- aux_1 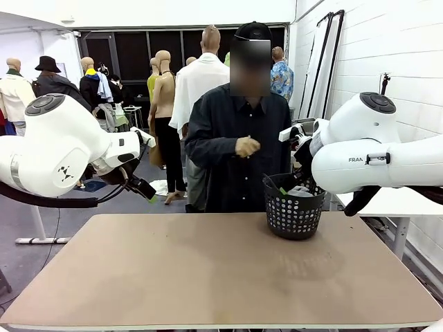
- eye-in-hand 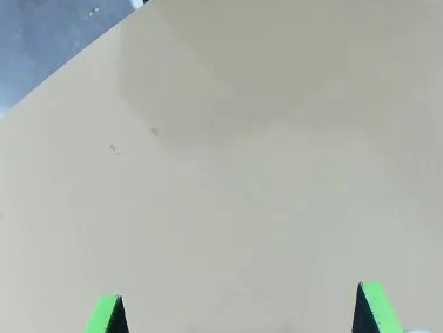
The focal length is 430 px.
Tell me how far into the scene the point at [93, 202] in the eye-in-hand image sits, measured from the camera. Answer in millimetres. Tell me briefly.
504 millimetres or so.
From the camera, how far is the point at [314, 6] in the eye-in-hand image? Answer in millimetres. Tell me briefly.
It's roughly 521 millimetres from the lens.
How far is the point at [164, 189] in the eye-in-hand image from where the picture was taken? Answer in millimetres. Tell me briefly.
About 490 millimetres.
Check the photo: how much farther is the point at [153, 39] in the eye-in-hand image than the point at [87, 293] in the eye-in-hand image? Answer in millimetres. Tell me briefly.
Approximately 86 millimetres.
